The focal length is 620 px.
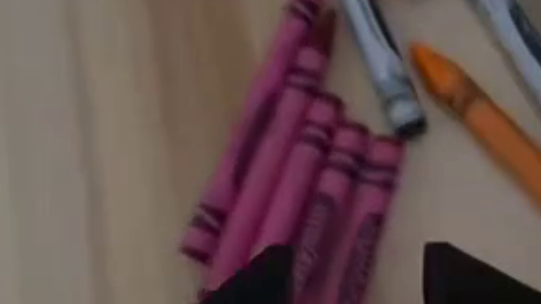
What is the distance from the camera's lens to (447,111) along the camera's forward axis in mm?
155

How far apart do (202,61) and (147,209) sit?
4.3 cm

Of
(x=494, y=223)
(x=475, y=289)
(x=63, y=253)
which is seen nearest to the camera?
(x=475, y=289)

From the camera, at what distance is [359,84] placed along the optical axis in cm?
16.2

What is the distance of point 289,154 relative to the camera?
15.6 centimetres

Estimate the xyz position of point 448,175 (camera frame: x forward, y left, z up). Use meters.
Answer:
(0.150, -0.044, -0.006)

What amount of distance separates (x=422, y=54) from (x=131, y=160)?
0.269ft

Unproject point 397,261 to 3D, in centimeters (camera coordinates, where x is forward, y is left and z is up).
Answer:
(14.7, -3.1, -2.6)

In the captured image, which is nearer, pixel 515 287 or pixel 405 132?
pixel 515 287

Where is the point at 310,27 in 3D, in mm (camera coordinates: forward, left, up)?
(165, -11, 33)

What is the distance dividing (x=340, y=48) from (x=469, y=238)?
0.060 metres

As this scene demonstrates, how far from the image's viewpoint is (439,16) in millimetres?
162

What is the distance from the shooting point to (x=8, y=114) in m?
0.181

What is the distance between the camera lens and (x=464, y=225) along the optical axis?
146mm

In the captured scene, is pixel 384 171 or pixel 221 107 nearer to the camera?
pixel 384 171

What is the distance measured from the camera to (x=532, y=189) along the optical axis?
0.141m

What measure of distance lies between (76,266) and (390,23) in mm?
105

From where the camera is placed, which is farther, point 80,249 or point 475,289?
point 80,249

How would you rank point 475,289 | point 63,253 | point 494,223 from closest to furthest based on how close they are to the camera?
point 475,289
point 494,223
point 63,253

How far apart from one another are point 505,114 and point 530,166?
1.4 centimetres

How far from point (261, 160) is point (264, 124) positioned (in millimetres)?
10

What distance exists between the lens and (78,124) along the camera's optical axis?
175mm

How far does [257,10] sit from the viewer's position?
17.4 centimetres
